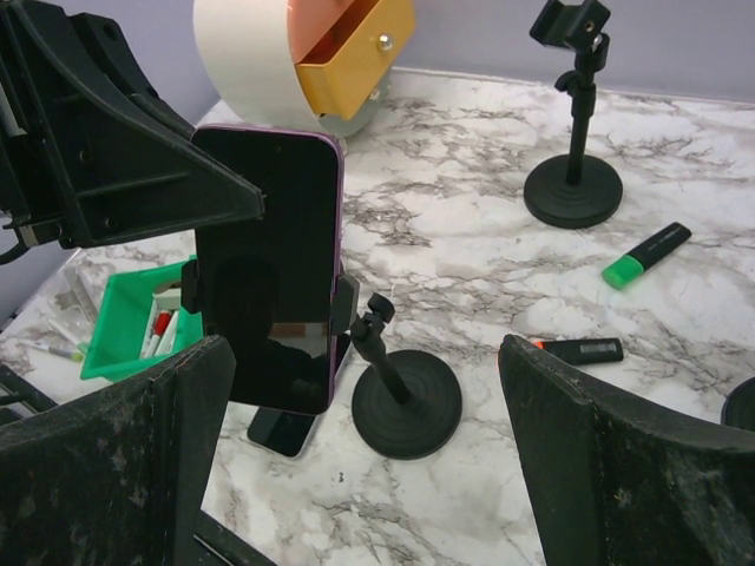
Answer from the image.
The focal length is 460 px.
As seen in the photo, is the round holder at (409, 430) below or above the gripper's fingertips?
The round holder at (409, 430) appears below the gripper's fingertips in the photo.

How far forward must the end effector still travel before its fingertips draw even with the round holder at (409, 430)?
To be level with the round holder at (409, 430), the gripper must still advance 10.0 cm.

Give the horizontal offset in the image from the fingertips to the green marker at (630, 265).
The side offset from the fingertips to the green marker at (630, 265) works out to 26.8 cm to the right.

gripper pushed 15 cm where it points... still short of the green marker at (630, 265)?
yes

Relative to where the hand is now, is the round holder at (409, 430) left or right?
To line up with the round holder at (409, 430), the gripper must shift right.

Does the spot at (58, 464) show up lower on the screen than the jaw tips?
Yes.

